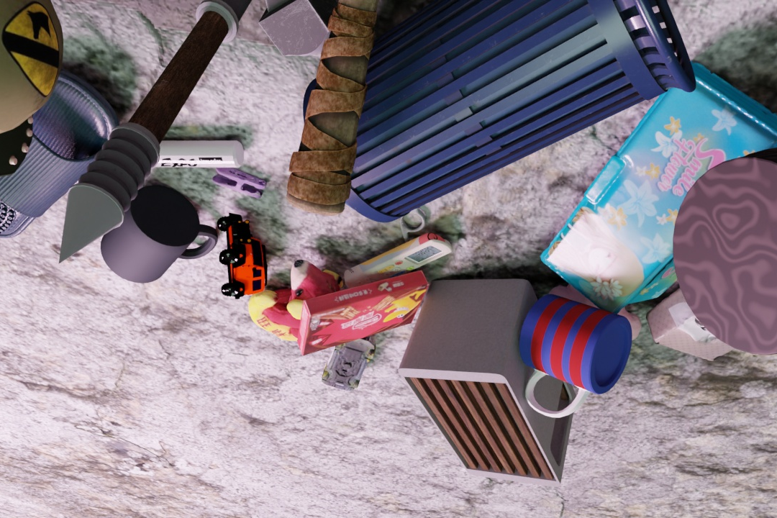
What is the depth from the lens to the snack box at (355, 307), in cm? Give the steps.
Opposite edges: (299, 328), (426, 293)
Actual size parallel to the image plane ≈ 14.0 cm
Apparent size = sqrt((426 - 299)^2 + (328 - 293)^2) = 132 px
Focal length ≈ 660 px
Depth = focal length * actual size / apparent size = 660 * 14.0 / 132 = 70.0 cm
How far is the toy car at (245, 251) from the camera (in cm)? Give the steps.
Opposite edges: (234, 213), (240, 298)
Actual size parallel to the image plane ≈ 8.9 cm
Apparent size = sqrt((240 - 234)^2 + (298 - 213)^2) = 85 px
Depth = focal length * actual size / apparent size = 660 * 8.9 / 85 = 69.1 cm
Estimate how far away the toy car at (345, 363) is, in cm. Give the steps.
Opposite edges: (369, 336), (342, 389)
Actual size parallel to the image plane ≈ 7.4 cm
Apparent size = sqrt((369 - 342)^2 + (389 - 336)^2) = 59 px
Depth = focal length * actual size / apparent size = 660 * 7.4 / 59 = 82.8 cm
